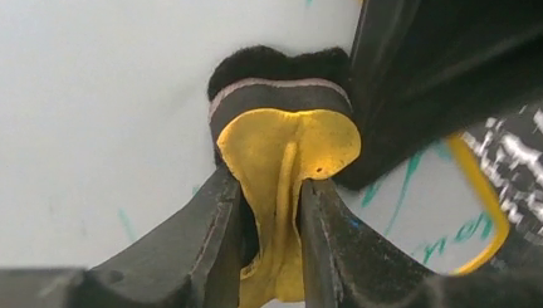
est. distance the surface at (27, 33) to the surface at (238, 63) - 4 cm.
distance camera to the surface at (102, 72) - 12 cm.
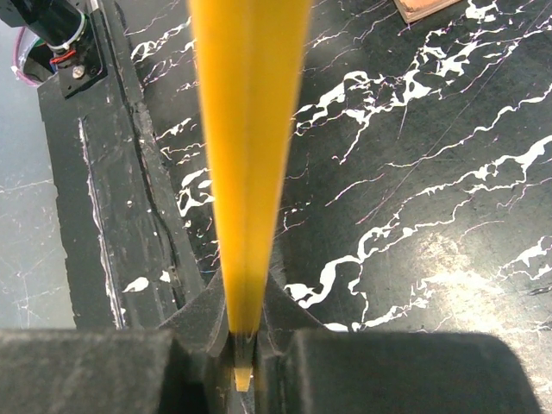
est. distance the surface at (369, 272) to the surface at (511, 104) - 17 cm.
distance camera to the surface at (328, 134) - 34 cm.
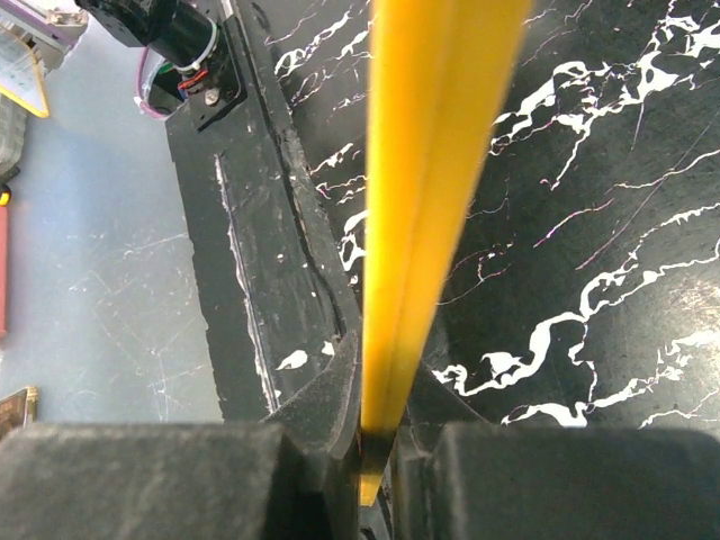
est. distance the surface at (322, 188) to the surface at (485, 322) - 18 cm.
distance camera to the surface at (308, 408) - 9 cm.
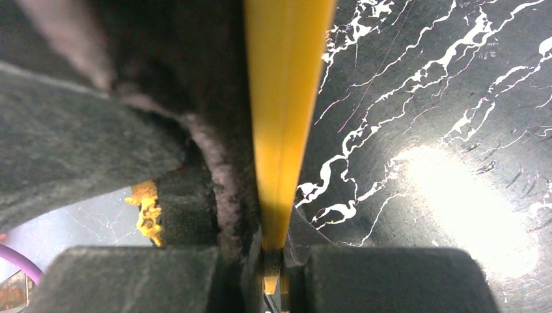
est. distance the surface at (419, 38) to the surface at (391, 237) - 21 cm.
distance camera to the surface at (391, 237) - 27 cm.
